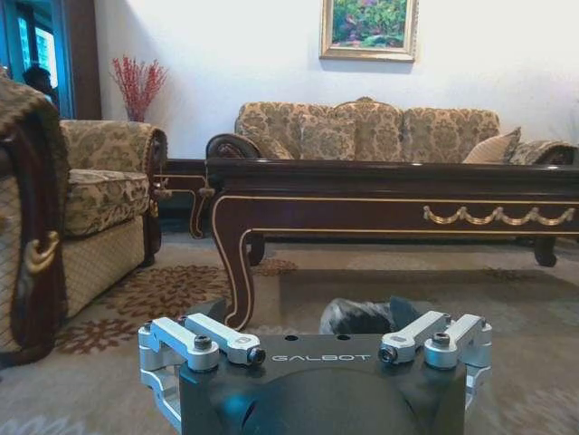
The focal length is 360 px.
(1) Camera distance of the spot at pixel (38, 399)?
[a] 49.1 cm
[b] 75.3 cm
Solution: b
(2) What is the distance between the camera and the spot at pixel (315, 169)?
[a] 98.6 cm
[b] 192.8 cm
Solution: a
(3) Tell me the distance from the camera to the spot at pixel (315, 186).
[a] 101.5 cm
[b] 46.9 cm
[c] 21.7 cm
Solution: a
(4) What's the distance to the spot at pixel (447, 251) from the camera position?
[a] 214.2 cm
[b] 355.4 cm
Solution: a
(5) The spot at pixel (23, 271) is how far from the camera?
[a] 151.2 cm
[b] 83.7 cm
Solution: b
